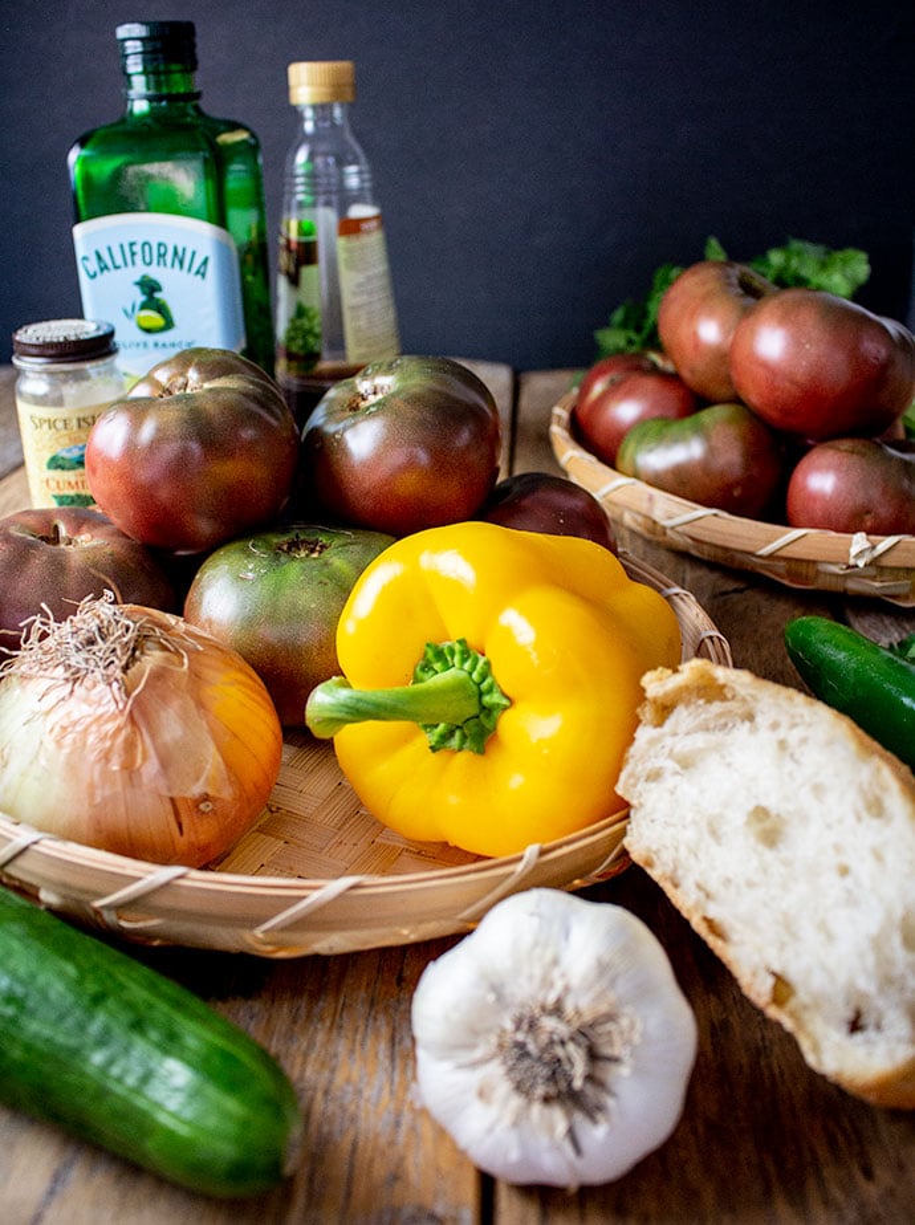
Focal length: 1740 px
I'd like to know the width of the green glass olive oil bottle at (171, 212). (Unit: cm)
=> 8.0 centimetres
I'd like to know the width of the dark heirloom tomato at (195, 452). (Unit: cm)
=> 7.3 centimetres
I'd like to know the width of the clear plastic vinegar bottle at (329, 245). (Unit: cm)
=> 5.0 centimetres
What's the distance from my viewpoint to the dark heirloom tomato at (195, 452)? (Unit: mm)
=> 589 millimetres
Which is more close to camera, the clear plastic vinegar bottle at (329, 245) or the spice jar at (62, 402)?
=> the spice jar
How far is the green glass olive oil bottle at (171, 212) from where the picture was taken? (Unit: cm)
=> 73.2 centimetres
